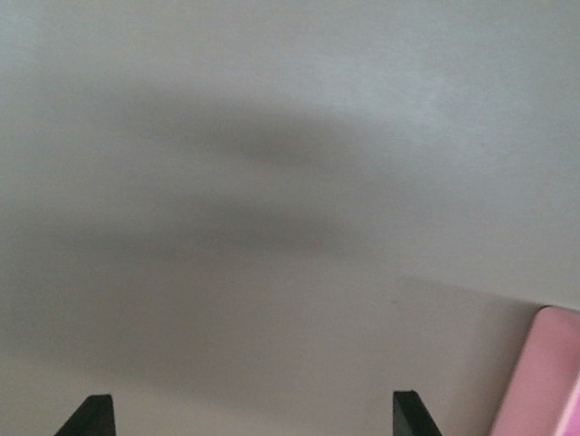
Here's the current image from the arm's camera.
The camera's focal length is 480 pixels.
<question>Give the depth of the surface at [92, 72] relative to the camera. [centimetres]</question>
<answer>40.9 centimetres</answer>
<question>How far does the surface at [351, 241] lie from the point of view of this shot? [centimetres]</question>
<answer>41.8 centimetres</answer>
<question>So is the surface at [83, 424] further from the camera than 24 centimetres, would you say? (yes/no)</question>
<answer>no</answer>
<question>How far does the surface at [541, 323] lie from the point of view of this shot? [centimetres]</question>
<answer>39.8 centimetres</answer>
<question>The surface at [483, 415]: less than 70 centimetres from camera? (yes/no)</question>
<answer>yes</answer>
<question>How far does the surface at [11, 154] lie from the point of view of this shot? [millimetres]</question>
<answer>432 millimetres</answer>
